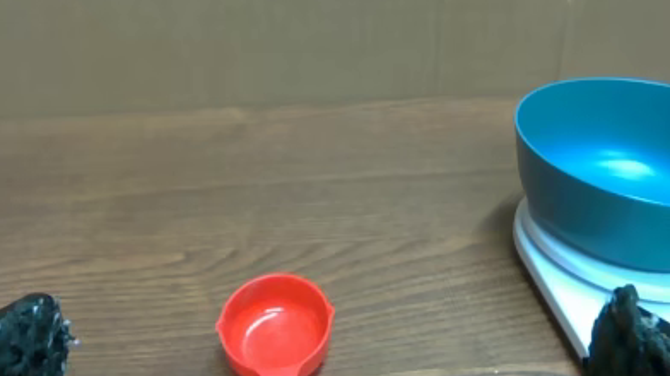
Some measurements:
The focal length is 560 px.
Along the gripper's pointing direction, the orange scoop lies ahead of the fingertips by one hundred eighty-five millimetres.
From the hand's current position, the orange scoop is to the left.
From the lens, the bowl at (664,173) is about four hundred twelve millimetres away.
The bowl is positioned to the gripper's right.
